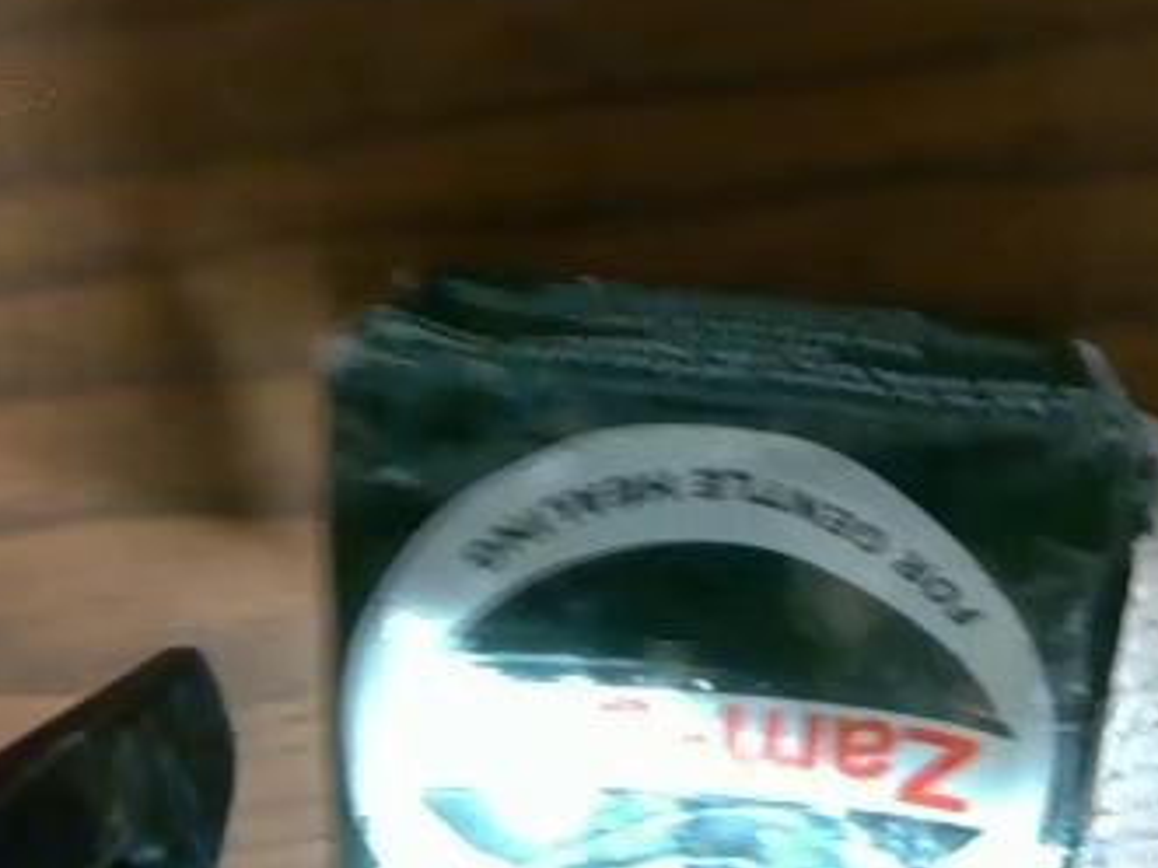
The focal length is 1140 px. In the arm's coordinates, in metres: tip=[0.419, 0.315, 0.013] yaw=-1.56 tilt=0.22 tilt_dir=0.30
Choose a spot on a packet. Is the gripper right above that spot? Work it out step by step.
Packet: pixel (736, 530)
Spot straight below the gripper: (743, 737)
Gap right in the image ~ 0.000 m
Gap up in the image ~ 0.021 m
Image right, in the arm's axes = (cos(yaw), sin(yaw)) = (cos(-1.56), sin(-1.56)) = (0.011, -1.000)
Image up, in the arm's axes = (-sin(yaw), cos(yaw)) = (1.000, 0.011)
Move = gap right * image right + gap up * image up = 0.000 * (0.011, -1.000) + 0.021 * (1.000, 0.011) = (0.021, 0.000) m
Target = tip + move = (0.419, 0.315) + (0.021, 0.000) = (0.440, 0.315) m
Length of the move = sqrt(0.021**2 + 0.000**2) = 0.021 m
Lined up (within 0.02 m)? 0.021 >= 0.02, so no
